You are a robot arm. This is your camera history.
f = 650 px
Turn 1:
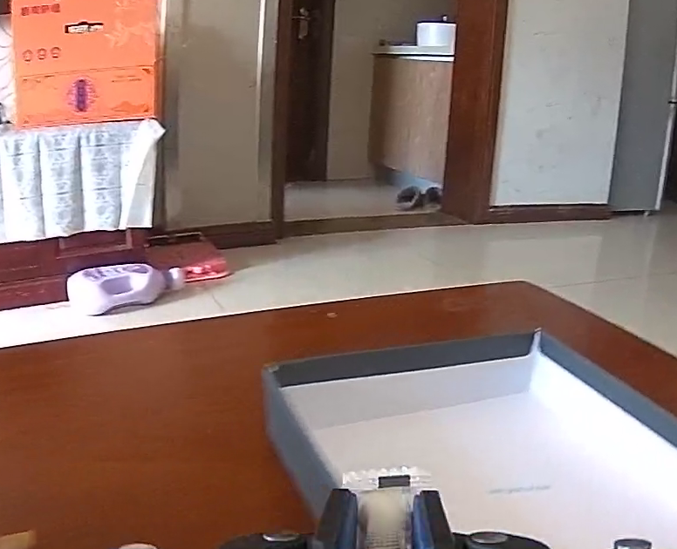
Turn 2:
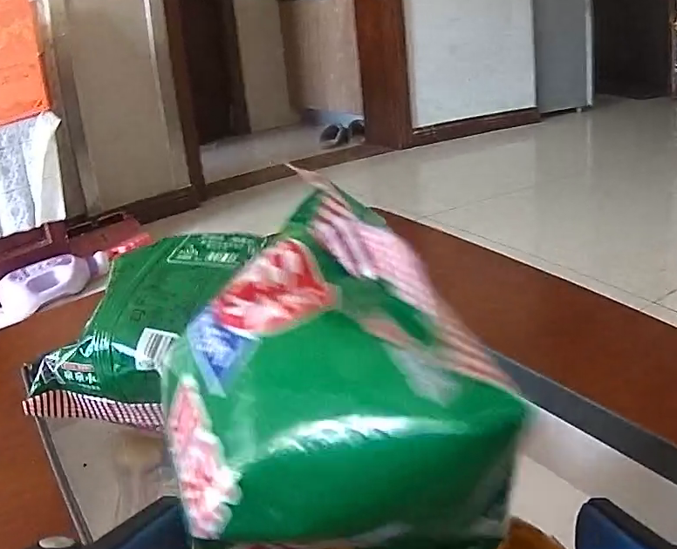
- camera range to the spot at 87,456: 0.3 metres
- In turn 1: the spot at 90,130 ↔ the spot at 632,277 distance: 2.0 metres
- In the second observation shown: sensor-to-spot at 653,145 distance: 2.8 metres
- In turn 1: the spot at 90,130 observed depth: 1.7 metres
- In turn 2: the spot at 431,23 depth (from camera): 2.9 metres
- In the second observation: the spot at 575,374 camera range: 0.3 metres
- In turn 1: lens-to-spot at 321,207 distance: 3.1 metres
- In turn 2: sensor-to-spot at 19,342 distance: 0.4 metres
